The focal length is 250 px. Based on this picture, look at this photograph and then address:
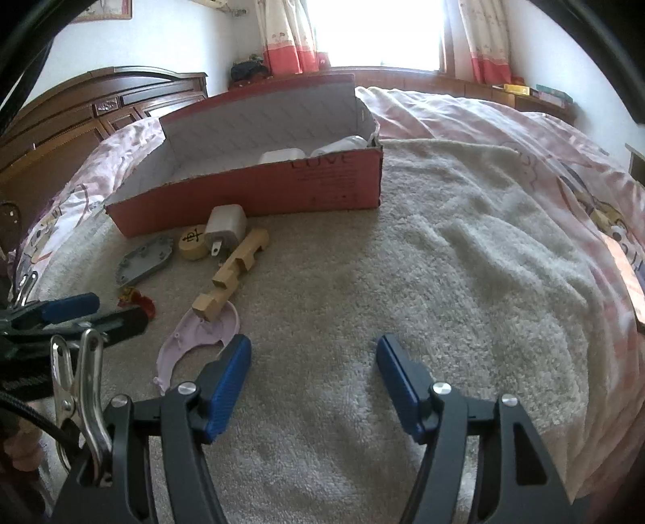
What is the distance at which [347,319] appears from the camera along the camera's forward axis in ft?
0.432

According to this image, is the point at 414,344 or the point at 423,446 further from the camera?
the point at 414,344

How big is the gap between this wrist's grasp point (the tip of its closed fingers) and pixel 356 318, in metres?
0.027

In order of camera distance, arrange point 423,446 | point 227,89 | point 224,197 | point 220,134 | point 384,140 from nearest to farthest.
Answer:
point 423,446 → point 224,197 → point 384,140 → point 220,134 → point 227,89

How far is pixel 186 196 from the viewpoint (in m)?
0.179

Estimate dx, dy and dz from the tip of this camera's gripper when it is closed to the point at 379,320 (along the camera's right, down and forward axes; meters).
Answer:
(0.035, -0.012, -0.001)

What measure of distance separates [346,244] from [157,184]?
0.924ft

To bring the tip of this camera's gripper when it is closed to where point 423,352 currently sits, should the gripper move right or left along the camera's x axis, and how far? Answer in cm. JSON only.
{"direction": "right", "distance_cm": 5.6}

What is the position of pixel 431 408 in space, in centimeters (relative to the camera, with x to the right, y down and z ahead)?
(4.0, 4.4, 6.6)

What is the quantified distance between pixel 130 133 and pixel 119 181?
0.223 metres

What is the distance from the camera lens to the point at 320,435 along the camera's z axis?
96 mm

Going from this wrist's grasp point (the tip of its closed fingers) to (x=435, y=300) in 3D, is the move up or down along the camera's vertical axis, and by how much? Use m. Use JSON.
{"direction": "up", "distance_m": 0.022}

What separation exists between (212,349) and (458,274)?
15.7 centimetres

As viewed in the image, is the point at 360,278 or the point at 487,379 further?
the point at 360,278

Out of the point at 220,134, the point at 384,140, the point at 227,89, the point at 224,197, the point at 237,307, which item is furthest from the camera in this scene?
the point at 227,89

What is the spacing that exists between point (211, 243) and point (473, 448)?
0.204m

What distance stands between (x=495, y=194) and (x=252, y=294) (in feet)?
0.812

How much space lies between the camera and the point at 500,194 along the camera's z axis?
0.621ft

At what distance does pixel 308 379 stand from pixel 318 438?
0.030 m

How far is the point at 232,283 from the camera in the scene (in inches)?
5.77

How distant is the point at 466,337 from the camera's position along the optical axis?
0.368ft

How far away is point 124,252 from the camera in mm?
208

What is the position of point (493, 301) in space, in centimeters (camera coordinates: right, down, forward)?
(10.9, 1.6, 11.9)

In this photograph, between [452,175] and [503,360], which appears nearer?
[503,360]

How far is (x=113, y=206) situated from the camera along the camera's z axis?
186mm

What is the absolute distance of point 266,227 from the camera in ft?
0.623

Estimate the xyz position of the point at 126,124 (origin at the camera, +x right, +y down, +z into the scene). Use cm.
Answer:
(-93.3, -75.8, 79.6)
